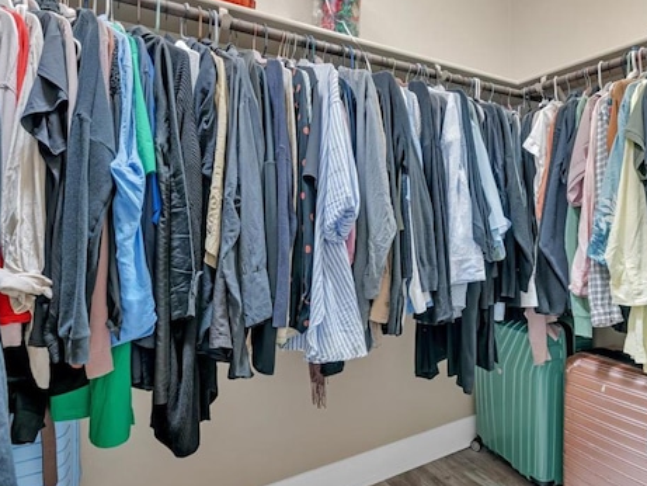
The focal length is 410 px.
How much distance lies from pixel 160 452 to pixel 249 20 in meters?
1.54

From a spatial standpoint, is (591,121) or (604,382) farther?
(604,382)

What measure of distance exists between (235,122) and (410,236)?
56cm

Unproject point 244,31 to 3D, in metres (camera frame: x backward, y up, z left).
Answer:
(-1.30, 0.66, 0.24)

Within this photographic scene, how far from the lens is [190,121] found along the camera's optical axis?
100cm

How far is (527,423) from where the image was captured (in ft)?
6.07

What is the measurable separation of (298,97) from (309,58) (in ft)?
1.12

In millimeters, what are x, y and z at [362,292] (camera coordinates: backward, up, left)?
(-1118, -135, -111)

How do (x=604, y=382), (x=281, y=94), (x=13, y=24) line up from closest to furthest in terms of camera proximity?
(x=13, y=24), (x=281, y=94), (x=604, y=382)

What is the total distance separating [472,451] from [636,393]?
39.6 inches

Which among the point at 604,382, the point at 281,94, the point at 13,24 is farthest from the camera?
the point at 604,382

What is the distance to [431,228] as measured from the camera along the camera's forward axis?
1207 millimetres

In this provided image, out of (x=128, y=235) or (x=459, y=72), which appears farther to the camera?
(x=459, y=72)

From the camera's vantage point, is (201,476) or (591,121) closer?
(591,121)

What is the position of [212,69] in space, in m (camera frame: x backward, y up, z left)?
(-1.05, 0.43, 0.27)

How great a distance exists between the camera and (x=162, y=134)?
975mm

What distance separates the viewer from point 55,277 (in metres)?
0.87

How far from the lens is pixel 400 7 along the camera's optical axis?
197 cm

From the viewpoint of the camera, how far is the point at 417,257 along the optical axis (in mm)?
1181

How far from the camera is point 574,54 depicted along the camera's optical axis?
1.95m

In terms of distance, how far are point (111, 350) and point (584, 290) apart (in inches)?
52.7

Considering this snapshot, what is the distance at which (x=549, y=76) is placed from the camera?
1.72 meters

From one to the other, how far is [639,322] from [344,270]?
90 centimetres
